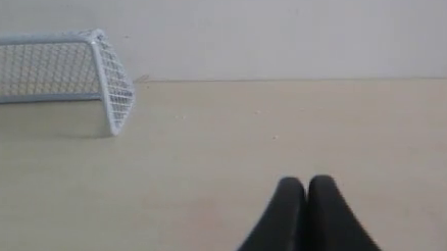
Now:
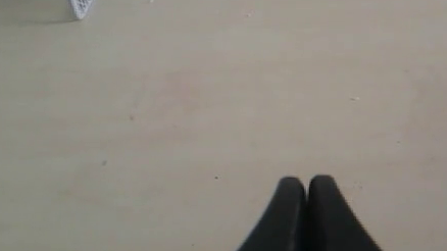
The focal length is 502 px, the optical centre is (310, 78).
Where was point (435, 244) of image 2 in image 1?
out of view
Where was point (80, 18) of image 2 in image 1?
[114, 135]
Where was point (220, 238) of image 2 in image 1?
out of view
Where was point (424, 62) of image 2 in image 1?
out of view
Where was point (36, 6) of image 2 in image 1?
[74, 118]
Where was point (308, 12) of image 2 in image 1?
[334, 137]
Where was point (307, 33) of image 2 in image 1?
[333, 161]
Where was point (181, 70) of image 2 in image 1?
[208, 200]
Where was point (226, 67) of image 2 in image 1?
[252, 199]
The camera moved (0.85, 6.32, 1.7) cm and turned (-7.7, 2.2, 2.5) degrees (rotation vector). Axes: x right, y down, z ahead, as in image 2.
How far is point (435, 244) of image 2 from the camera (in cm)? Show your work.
Match in image 1: out of view, so can't triangulate
Estimated depth ≈ 31.2 cm
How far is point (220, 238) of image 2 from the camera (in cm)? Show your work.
Match in image 1: out of view, so can't triangulate
Estimated depth ≈ 32.1 cm
